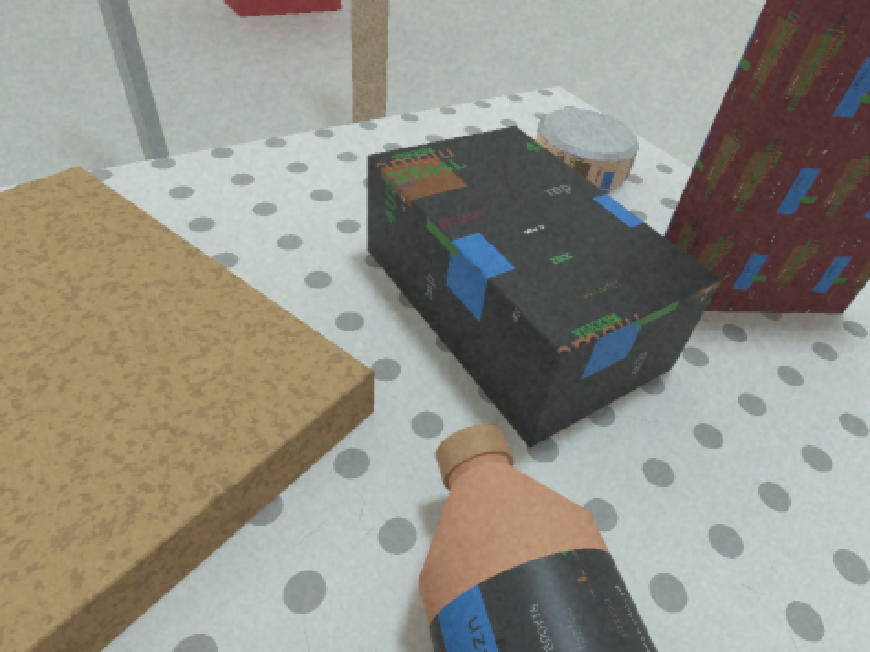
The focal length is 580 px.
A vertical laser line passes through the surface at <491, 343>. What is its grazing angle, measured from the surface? about 0°
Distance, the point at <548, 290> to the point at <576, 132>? about 24.9 cm
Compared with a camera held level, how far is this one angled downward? about 45°
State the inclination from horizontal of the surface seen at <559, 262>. about 0°
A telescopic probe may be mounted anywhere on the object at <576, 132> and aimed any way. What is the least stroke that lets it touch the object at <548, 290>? about 6.9 cm
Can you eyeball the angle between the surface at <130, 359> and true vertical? about 90°
